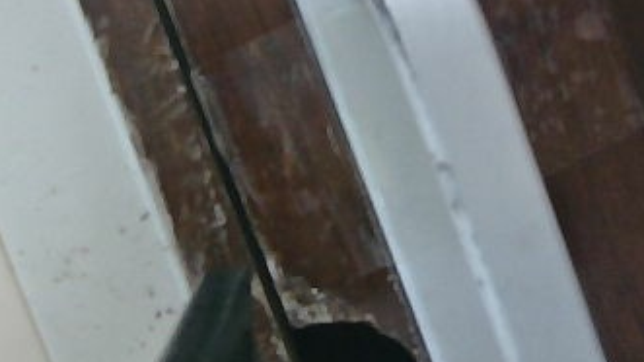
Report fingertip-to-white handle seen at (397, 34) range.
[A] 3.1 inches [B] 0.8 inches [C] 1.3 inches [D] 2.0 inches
D
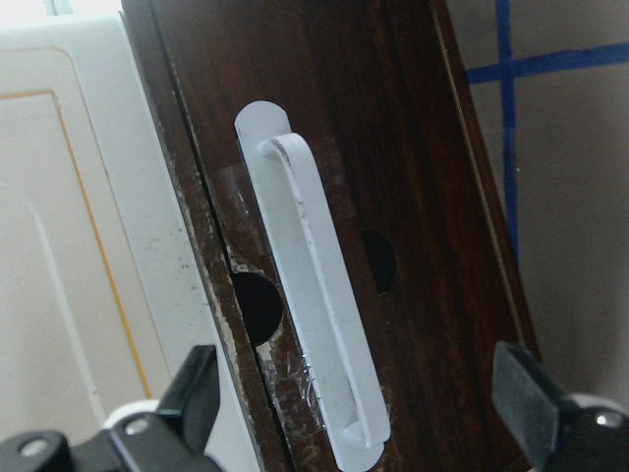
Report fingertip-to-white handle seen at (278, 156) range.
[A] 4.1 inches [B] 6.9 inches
A
